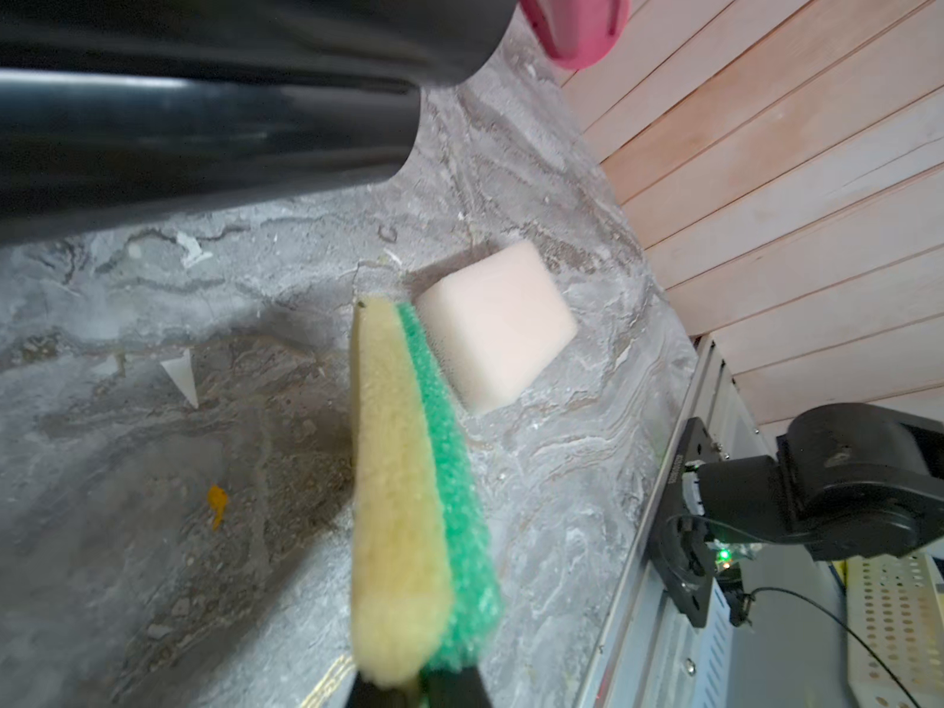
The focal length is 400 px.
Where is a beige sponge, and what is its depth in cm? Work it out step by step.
Location: (499, 325)
Opposite edges: (466, 267), (530, 383)
Span in the image = √((530 - 466)² + (383 - 267)²) = 132 px
True span ≈ 7.0 cm
Depth = focal length · true span / span in the image = 400 · 7.0 / 132 = 21.2 cm
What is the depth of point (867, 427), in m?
0.265
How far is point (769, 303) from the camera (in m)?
0.517
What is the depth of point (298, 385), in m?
0.164
